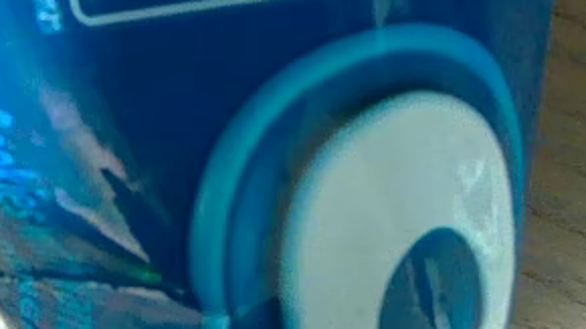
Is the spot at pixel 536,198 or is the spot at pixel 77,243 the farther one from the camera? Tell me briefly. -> The spot at pixel 536,198, it's more distant.
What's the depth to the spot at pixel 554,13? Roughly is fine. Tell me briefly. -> Roughly 7 centimeters.
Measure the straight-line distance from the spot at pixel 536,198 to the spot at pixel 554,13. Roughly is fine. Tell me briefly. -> They're about 2 centimeters apart.
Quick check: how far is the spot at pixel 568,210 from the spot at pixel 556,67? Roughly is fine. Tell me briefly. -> I get 2 centimeters.
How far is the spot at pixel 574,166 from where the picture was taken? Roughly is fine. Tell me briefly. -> The camera is 8 centimeters from the spot at pixel 574,166.
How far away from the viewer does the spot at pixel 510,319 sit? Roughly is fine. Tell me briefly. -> The camera is 9 centimeters from the spot at pixel 510,319.
